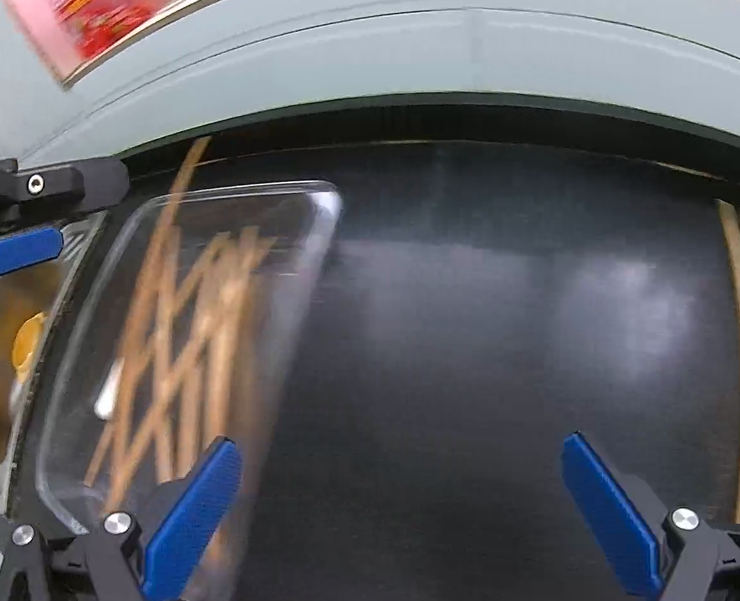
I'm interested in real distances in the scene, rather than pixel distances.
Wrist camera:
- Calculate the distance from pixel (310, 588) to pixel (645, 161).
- About 0.356 m.
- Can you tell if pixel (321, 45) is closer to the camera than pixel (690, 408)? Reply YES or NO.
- NO.
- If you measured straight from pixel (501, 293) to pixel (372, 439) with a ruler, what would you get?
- About 0.104 m.
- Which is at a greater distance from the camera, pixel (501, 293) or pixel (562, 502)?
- Pixel (501, 293).
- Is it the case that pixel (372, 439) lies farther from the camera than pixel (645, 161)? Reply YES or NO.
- NO.
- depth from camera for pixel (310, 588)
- About 0.152 m.
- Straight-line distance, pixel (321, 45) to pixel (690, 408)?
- About 0.347 m.
